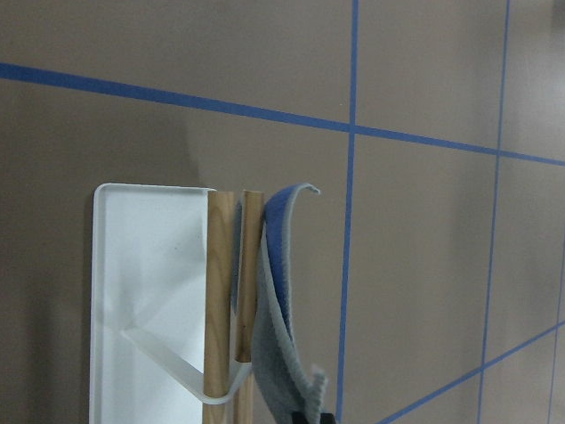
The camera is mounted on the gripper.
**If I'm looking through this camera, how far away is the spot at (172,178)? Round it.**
The camera is 35 cm from the spot at (172,178).

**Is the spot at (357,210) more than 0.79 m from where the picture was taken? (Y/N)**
N

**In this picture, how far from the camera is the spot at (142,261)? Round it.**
Maybe 34 cm.

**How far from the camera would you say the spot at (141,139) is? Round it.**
Looks like 33 cm.

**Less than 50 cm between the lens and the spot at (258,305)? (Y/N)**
Y

